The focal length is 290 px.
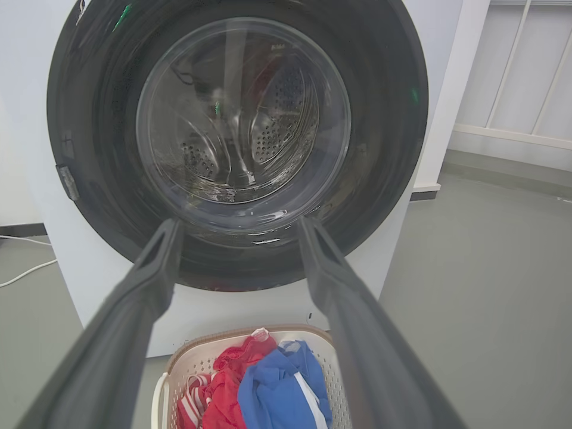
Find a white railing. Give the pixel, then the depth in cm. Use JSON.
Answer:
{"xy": [547, 140], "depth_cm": 167.4}

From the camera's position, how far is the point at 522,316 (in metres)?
0.817

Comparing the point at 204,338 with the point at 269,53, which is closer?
the point at 269,53

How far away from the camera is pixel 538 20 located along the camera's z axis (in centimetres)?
148.2

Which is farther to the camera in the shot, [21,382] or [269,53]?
[21,382]

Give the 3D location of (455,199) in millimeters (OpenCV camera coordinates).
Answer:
(766, -67, 1410)

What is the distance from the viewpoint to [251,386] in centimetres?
45.1

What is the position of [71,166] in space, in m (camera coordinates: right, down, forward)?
(-0.267, -0.059, 0.331)

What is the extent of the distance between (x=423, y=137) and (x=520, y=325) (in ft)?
2.205

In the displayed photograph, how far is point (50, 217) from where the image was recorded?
388 mm

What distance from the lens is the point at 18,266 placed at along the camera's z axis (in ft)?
2.712

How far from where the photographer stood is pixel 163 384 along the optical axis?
16.66 inches

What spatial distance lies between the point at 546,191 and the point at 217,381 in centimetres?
192.2

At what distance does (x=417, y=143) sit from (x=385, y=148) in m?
0.043

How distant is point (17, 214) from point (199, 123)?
3.138 feet

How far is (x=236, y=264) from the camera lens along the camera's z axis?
0.473m

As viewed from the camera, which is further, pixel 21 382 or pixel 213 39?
pixel 21 382

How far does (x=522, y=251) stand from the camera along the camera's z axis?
3.555ft
